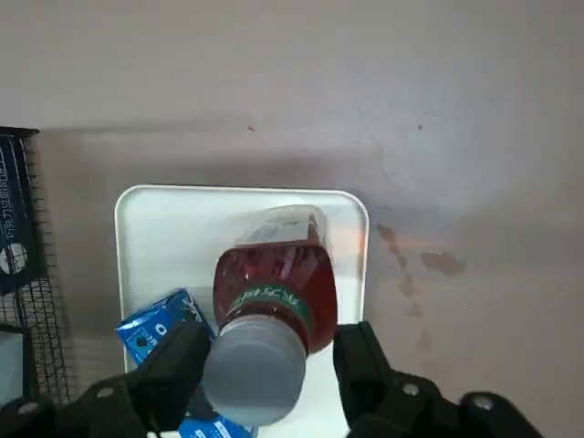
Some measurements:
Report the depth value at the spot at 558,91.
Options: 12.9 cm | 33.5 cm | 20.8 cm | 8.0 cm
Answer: 33.5 cm
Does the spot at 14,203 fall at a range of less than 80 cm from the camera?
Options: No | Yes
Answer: Yes
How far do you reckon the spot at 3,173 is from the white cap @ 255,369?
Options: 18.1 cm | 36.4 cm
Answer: 36.4 cm
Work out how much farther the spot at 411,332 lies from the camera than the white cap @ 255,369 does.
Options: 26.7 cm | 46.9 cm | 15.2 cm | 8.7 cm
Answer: 26.7 cm
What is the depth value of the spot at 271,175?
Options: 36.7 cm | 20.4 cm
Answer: 36.7 cm
